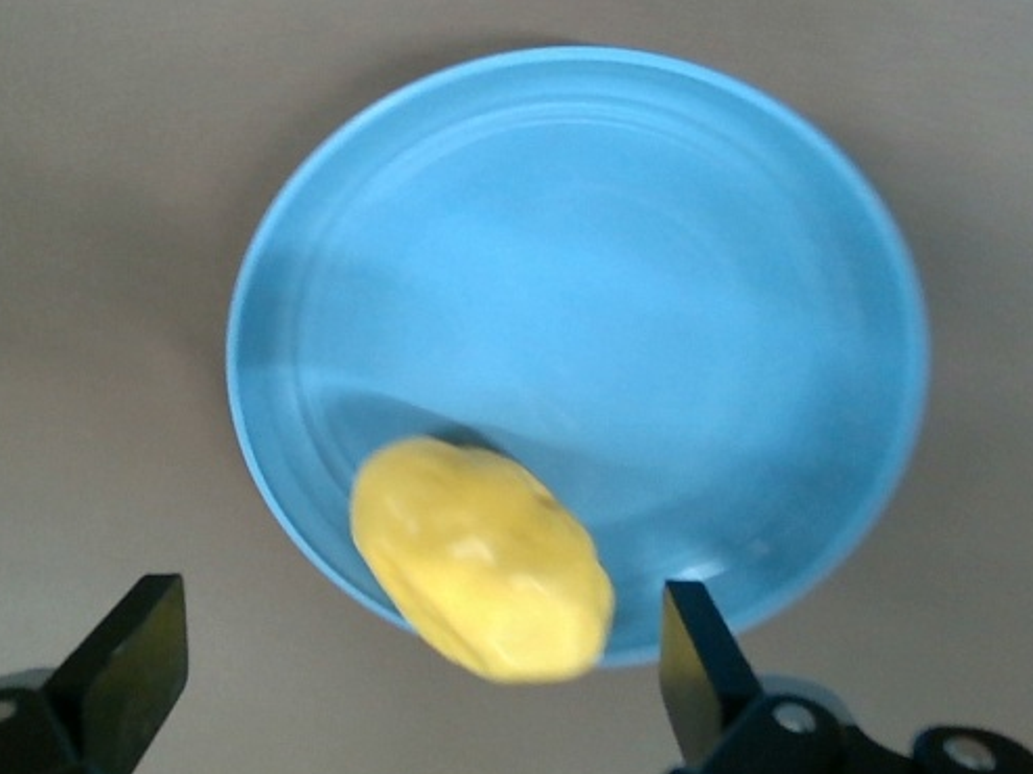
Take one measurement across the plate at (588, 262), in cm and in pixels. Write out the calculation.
True span ≈ 19.9 cm
Opposite edges: (238, 283), (918, 414)
Span in pixels = √((918 - 238)² + (414 - 283)²) = 693 px
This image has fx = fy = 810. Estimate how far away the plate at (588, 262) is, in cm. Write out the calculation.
Depth = focal length · true span / span in pixels = 810 · 19.9 / 693 = 23.3 cm
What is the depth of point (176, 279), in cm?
25.8
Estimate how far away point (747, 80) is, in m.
0.23
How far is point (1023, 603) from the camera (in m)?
0.28
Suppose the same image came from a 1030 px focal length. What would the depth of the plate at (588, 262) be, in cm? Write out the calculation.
Depth = focal length · true span / span in pixels = 1030 · 19.9 / 693 = 29.6 cm
